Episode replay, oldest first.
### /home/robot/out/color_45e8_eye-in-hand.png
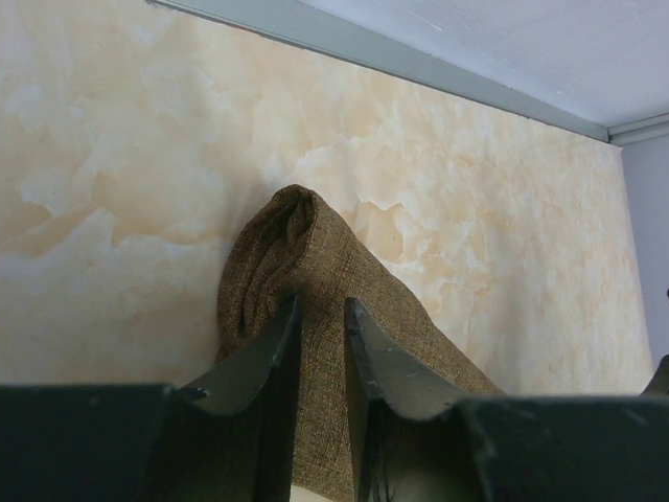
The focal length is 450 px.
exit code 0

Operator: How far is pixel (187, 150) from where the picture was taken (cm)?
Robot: Close to 14.1cm.
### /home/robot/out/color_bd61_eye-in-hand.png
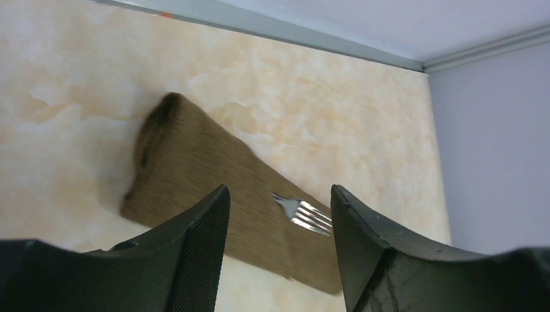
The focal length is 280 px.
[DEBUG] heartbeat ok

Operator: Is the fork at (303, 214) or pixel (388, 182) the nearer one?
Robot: Closer: the fork at (303, 214)
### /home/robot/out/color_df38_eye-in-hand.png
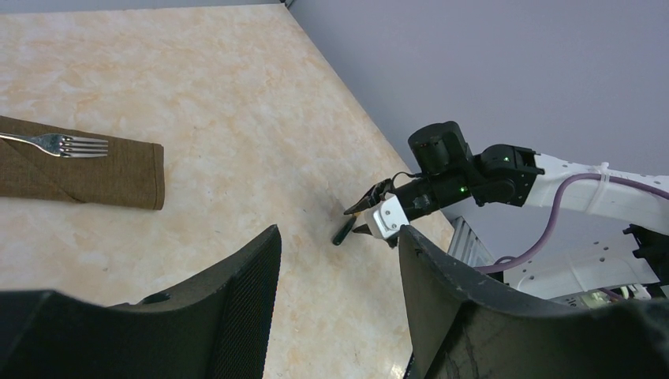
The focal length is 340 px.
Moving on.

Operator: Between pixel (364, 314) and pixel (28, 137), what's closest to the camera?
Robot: Going with pixel (28, 137).
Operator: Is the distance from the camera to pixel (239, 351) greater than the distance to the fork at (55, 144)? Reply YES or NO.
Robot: NO
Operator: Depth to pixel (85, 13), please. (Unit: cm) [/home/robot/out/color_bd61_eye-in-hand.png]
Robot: Maybe 17.3cm.
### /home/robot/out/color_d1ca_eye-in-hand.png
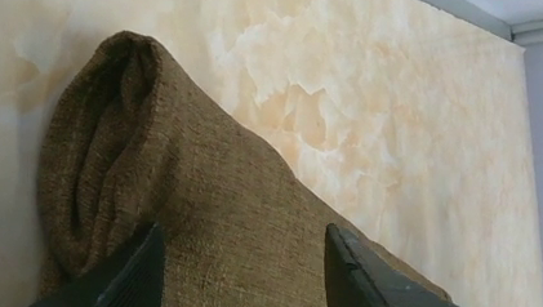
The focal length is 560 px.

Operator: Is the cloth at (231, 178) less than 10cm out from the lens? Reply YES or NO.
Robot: NO
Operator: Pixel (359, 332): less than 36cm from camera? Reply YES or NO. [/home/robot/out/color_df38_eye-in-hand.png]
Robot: NO
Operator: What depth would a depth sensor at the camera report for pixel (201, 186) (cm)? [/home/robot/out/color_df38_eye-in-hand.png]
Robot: It's 45.4cm away.
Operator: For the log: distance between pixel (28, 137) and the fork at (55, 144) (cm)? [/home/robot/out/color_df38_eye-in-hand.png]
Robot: Straight line: 2.0cm.
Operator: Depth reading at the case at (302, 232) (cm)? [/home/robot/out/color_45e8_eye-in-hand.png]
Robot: Maybe 14.7cm.
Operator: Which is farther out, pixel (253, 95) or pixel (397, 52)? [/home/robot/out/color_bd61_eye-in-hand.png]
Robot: pixel (397, 52)
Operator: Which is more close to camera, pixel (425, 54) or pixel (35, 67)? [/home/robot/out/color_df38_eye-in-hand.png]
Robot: Closer: pixel (35, 67)
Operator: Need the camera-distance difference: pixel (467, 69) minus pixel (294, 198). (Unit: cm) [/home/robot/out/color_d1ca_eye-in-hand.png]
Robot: 31.1cm more distance.
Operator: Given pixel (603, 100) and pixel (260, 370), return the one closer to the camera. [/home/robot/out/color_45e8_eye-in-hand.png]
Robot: Pixel (260, 370) is the nearer one.
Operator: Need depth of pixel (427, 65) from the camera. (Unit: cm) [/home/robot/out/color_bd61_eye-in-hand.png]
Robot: Somewhere near 74.2cm.
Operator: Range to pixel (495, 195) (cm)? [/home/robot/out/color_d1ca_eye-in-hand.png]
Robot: About 57.7cm from the camera.
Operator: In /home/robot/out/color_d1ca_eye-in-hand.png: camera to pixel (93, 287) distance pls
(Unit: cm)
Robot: The depth is 9.7cm.
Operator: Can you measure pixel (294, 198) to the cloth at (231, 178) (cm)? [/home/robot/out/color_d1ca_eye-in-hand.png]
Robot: approx 3.7cm
